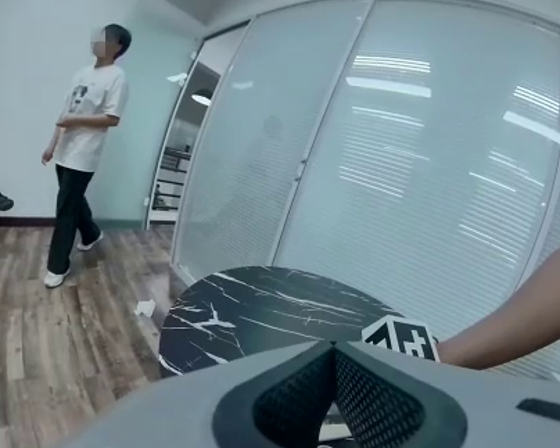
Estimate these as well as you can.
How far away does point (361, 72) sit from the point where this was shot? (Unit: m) 0.885
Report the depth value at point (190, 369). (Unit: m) 0.305
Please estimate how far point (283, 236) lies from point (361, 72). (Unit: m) 0.939
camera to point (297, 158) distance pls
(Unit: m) 1.078
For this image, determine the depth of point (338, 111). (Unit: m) 0.948
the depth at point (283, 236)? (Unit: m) 1.105
